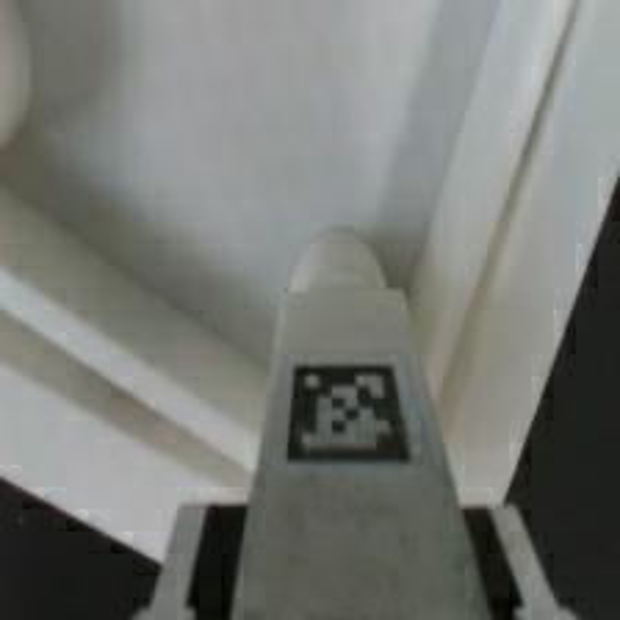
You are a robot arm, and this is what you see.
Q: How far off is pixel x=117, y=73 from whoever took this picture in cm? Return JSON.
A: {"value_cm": 12.2}
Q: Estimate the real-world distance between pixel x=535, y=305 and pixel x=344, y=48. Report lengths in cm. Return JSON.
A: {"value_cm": 6.5}
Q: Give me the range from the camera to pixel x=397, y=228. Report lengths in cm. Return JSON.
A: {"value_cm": 13.4}
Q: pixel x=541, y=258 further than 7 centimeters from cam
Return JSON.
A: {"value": true}
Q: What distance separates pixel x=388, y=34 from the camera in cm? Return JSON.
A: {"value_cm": 12.3}
